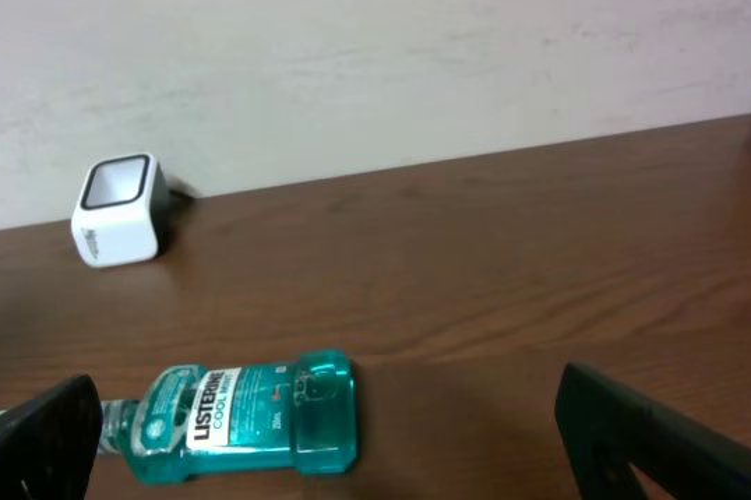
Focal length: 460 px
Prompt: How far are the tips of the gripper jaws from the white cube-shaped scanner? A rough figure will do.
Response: 433mm

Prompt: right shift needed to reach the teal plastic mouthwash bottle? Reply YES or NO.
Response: NO

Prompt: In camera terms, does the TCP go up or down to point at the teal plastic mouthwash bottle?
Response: down

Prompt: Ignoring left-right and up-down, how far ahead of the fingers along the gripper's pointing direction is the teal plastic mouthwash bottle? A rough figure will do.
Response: 117mm

